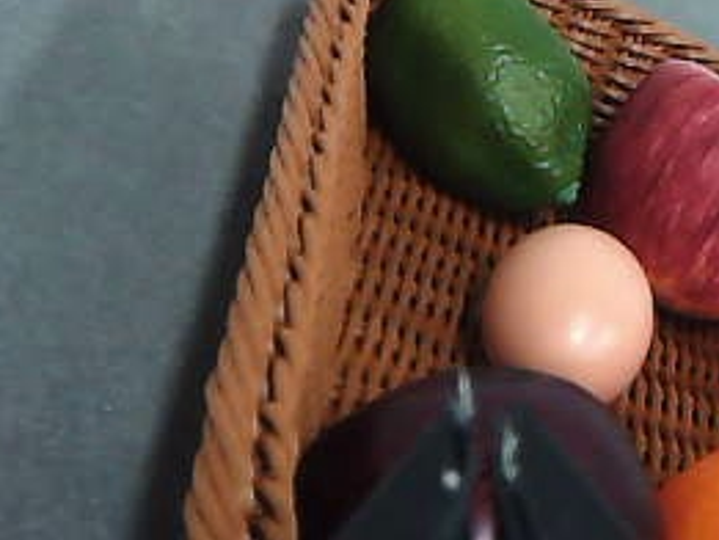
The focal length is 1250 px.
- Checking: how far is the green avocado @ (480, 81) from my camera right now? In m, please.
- 0.349 m.
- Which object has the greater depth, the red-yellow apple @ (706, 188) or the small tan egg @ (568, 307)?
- The red-yellow apple.
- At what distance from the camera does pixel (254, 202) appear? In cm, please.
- 35.4 cm.
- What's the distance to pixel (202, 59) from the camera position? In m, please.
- 0.396 m.
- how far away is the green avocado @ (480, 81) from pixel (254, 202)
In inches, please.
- 2.8 in.
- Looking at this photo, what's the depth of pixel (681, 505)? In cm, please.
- 25.1 cm.
